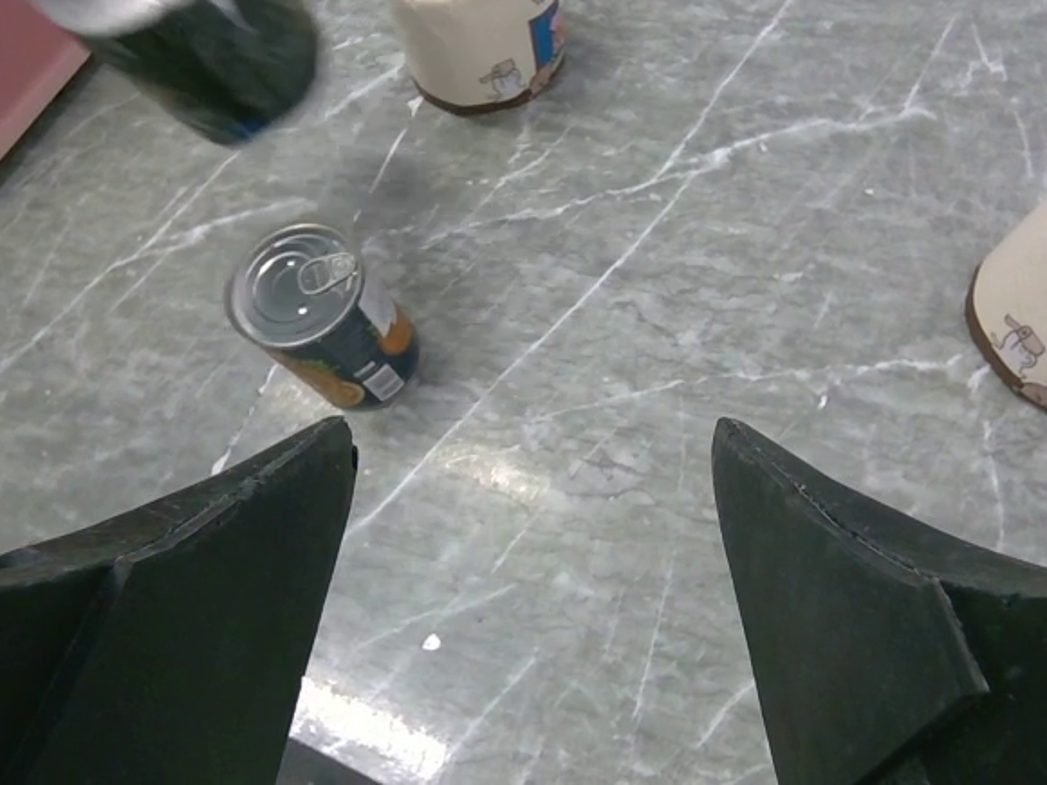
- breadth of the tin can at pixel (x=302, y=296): 7 cm
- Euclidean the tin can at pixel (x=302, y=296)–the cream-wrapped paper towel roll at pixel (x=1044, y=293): 37 cm
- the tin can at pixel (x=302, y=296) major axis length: 12 cm
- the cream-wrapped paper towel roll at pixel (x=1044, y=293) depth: 35 cm
